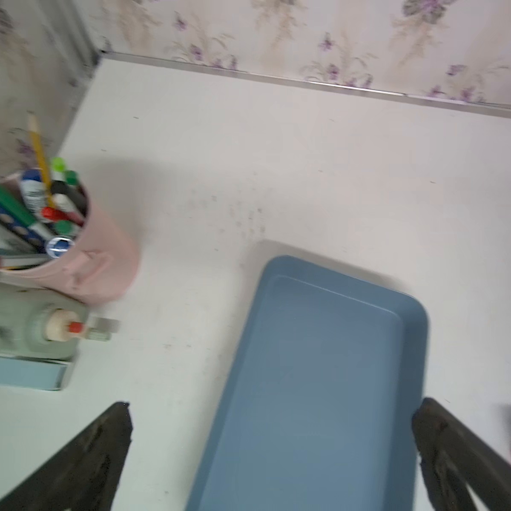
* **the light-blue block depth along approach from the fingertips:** 12.8 cm
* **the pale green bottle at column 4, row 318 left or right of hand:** left
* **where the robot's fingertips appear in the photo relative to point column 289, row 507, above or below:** above
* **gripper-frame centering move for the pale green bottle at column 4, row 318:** left by 22.4 cm; down by 6.5 cm
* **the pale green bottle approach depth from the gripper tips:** 12.6 cm
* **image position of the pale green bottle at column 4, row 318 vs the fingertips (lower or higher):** higher
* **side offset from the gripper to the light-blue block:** left by 23.6 cm
